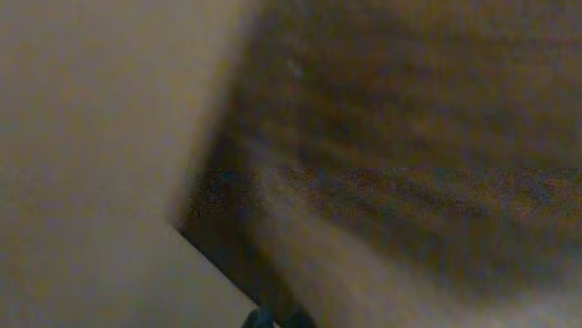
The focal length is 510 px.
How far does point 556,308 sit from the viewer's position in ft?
0.273

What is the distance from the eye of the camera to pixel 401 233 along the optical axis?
0.349 ft

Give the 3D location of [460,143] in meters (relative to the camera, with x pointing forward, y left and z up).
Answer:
(0.087, -0.029, 0.004)

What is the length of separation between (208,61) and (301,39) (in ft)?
0.114

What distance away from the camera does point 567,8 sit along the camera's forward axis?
65mm

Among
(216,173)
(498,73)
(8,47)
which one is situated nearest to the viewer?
(498,73)

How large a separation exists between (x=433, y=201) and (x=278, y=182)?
0.168 feet

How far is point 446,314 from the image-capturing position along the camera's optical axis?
10.4 cm

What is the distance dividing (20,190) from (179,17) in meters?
0.071

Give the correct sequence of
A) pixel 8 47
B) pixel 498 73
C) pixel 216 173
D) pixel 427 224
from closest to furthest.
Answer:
pixel 498 73 → pixel 427 224 → pixel 8 47 → pixel 216 173

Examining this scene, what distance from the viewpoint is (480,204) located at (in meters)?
0.088

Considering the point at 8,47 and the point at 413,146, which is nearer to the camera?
the point at 413,146

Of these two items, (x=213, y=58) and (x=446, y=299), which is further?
(x=213, y=58)

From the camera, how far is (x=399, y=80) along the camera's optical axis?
0.092 m

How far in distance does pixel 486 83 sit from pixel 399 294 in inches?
2.18

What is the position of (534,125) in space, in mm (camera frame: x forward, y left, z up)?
(75, -36, 6)

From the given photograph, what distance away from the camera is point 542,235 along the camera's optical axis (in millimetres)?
81

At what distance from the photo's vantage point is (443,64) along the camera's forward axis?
0.274ft

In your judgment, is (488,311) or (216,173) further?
(216,173)

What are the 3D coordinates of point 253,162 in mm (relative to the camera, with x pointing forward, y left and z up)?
(142, 11, 1)

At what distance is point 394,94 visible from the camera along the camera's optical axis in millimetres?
94

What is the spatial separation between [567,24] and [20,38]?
5.00 inches

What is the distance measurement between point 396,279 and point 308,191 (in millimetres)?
30
